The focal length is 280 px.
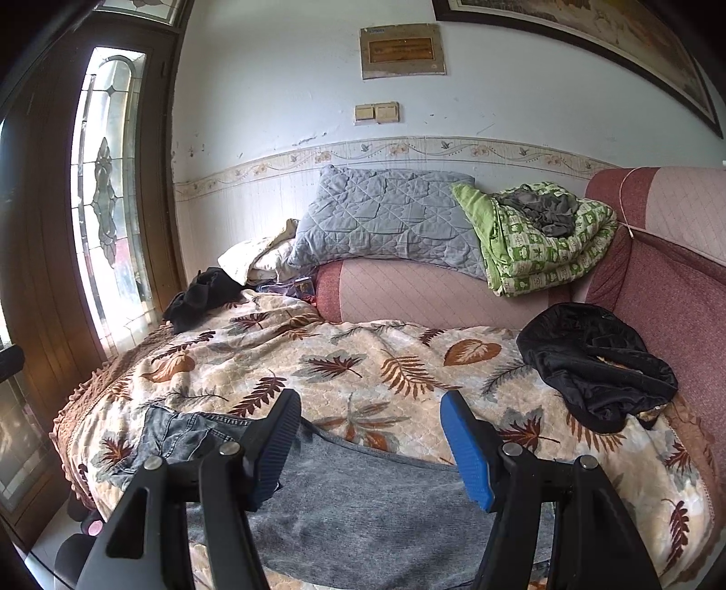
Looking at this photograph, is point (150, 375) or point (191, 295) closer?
point (150, 375)

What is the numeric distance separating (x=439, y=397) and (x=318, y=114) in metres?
1.11

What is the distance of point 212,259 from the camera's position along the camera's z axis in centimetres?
126.8

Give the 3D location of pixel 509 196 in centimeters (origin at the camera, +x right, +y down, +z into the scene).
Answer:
(44.6, -38.8, 73.5)

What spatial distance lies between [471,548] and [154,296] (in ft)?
4.90

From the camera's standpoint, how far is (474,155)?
841 millimetres

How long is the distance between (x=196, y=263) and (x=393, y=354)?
1263mm

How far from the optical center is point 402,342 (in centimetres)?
68.2

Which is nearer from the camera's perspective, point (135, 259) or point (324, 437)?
point (324, 437)

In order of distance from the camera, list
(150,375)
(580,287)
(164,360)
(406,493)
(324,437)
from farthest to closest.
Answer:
(580,287) > (164,360) > (150,375) > (324,437) > (406,493)

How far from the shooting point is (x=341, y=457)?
361 millimetres

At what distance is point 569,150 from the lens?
0.72 metres

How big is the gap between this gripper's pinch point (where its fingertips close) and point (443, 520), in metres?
0.23

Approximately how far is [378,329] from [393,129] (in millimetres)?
754

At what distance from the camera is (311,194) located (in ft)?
3.41

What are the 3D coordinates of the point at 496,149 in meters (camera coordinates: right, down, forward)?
(0.474, -0.632, 0.809)

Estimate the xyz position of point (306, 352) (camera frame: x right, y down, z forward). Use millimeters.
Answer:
(-150, 79, 666)

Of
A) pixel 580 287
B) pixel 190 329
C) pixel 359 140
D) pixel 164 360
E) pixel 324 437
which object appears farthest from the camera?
pixel 359 140

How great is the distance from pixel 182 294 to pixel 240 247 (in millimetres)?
285

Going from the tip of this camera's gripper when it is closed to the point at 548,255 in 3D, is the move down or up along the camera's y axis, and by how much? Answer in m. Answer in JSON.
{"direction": "up", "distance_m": 0.200}

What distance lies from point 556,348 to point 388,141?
0.89 m

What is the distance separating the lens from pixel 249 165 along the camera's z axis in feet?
3.41

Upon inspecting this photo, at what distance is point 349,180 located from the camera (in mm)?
876

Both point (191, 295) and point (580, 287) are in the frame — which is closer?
point (580, 287)

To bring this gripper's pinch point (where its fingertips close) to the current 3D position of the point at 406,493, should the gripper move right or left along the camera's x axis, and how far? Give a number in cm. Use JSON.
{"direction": "right", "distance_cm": 4.4}

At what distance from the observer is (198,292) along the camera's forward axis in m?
0.84

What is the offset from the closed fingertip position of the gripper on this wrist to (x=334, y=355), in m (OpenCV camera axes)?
(-0.080, 0.046, 0.519)
